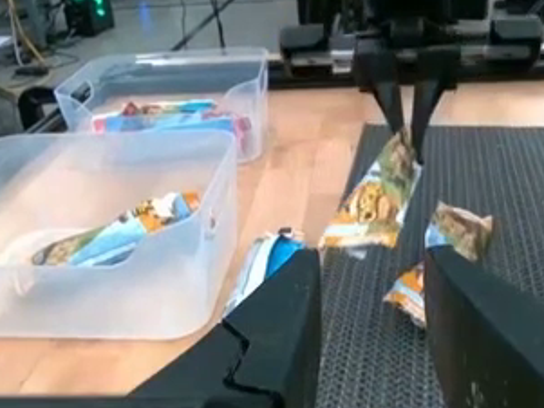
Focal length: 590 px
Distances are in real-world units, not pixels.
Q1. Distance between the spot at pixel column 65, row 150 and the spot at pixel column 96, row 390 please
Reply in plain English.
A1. The distance separating the spot at pixel column 65, row 150 and the spot at pixel column 96, row 390 is roughly 20.9cm.

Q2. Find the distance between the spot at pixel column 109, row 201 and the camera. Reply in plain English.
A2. From where the picture was taken, the spot at pixel column 109, row 201 is about 50.5cm away.

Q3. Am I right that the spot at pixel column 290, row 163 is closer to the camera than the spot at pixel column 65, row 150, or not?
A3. No.

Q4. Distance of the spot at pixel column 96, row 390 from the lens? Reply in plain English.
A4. In this image, the depth of the spot at pixel column 96, row 390 is roughly 33.8cm.

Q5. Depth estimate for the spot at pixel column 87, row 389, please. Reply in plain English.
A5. The distance from the camera to the spot at pixel column 87, row 389 is 34.0cm.

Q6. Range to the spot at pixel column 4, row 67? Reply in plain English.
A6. The depth at the spot at pixel column 4, row 67 is 385.1cm.

